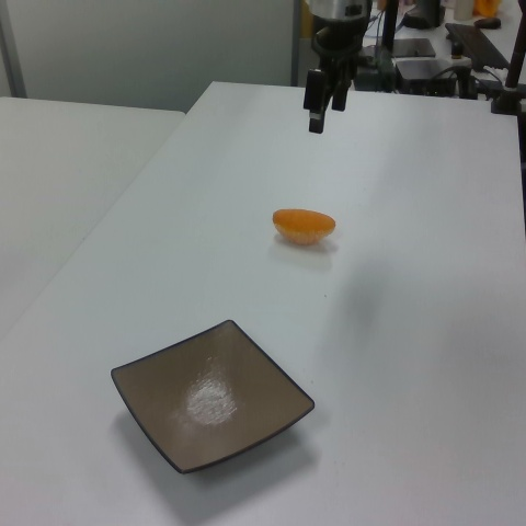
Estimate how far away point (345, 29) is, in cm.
94.4
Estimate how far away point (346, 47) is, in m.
0.96
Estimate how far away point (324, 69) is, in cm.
98.1
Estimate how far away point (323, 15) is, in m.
0.94
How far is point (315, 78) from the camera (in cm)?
96.8
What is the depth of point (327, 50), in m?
0.97
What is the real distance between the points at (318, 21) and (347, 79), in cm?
11.4
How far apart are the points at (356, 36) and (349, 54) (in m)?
0.03
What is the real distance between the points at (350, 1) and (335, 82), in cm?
12.0
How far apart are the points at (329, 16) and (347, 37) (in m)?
0.04
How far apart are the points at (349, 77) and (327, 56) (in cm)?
8.5
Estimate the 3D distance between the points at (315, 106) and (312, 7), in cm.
13.9
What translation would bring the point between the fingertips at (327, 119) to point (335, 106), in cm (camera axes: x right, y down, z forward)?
2.1, -2.7, 2.7
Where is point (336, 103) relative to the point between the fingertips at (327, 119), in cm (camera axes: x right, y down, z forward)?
2.1, -3.2, 2.3
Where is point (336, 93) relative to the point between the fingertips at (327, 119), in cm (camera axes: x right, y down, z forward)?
1.9, -4.6, 1.4
